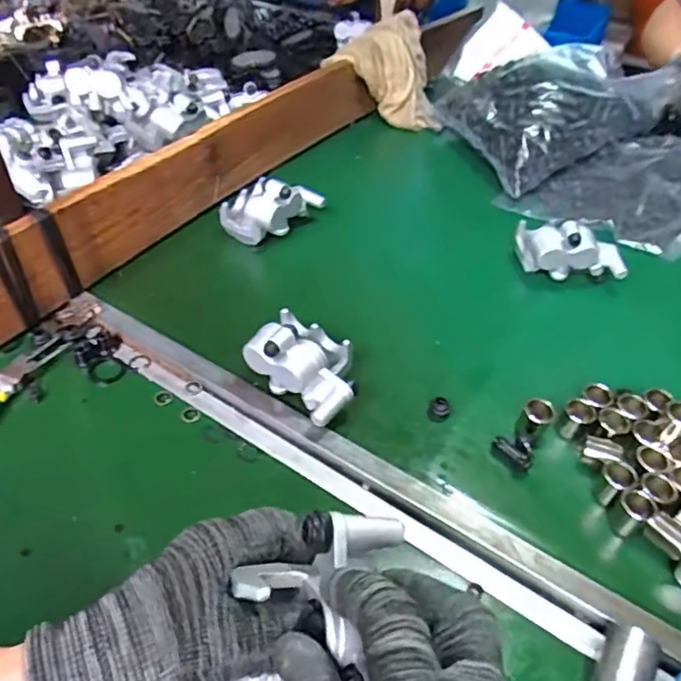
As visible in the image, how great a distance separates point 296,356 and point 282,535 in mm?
204

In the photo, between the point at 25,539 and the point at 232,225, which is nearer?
the point at 25,539

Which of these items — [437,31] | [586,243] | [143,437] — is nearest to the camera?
[143,437]

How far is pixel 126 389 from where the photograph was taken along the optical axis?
51.7 cm

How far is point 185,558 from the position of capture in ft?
0.819

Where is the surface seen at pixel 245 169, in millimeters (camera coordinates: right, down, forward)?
(-115, -207, 723)

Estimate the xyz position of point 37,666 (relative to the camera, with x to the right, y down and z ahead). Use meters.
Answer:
(-0.108, 0.116, 0.213)

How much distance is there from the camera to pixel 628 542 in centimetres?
44.0

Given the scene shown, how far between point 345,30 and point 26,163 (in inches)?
24.33

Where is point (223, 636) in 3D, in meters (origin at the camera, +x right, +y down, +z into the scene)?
(-0.045, 0.114, 0.229)

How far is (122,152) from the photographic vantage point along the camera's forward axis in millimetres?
714

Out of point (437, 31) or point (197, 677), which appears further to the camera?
point (437, 31)

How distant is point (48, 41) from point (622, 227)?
1056 mm

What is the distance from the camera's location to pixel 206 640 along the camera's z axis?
22.5cm

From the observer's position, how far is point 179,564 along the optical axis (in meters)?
0.247

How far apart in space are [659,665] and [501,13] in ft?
2.795

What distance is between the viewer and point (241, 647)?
22.9 centimetres

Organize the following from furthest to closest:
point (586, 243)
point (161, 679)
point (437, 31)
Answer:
point (437, 31)
point (586, 243)
point (161, 679)

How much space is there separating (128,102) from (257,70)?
321mm

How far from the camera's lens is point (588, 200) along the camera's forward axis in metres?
0.730

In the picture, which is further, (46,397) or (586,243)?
(586,243)

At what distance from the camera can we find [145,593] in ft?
0.779

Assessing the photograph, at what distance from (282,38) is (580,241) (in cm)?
77.8
